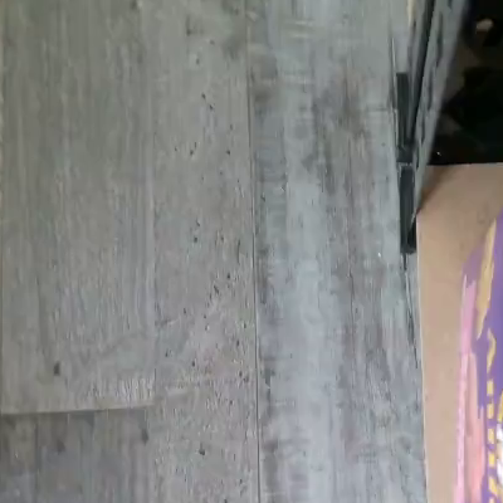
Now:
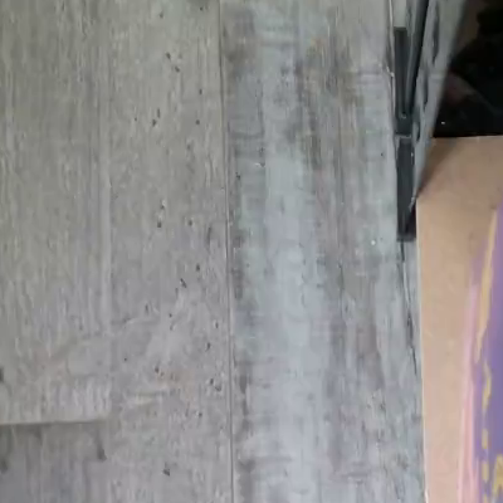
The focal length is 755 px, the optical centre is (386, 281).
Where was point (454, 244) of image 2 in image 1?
[448, 253]
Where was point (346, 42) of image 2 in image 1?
[355, 83]
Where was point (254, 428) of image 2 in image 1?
[277, 414]
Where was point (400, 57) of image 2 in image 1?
[402, 97]
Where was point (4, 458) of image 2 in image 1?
[61, 440]
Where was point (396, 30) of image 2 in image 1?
[399, 75]
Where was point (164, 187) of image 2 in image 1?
[199, 208]
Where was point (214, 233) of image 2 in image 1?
[242, 246]
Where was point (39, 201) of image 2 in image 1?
[93, 220]
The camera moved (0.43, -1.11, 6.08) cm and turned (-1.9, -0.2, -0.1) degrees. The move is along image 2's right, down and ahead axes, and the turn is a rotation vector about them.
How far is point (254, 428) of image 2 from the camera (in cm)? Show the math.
Same point in image 1: (277, 414)
Lens distortion: small
Corrected for the turn = (277, 414) rotated by (1.9, 0.2, 0.1) degrees = (280, 388)
Disparity in y = 388 − 428 = -40 px
Pixels from centre = 388 − 281 = 107 px
Depth = (focal length × move down − pixels from centre × move ahead) / disparity = (755 × (-1.11) − 107 × 6.08) / (-40) = (-838.05 − 650.56) / (-40) = -1488.61 / (-40) = 37.2 cm
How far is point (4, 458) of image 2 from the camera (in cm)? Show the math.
Same point in image 1: (61, 440)
Lens distortion: small
Corrected for the turn = (61, 440) rotated by (1.9, 0.2, 0.1) degrees = (66, 413)
Disparity in x = 66 − 4 = 62 px
Pixels from centre = 66 − 386 = -320 px
Depth = (focal length × move right − pixels from centre × move ahead) / disparity = (755 × 0.43 − (-320) × 6.08) / 62 = (324.65 − (-1945.6)) / 62 = 2270.25 / 62 = 36.6 cm
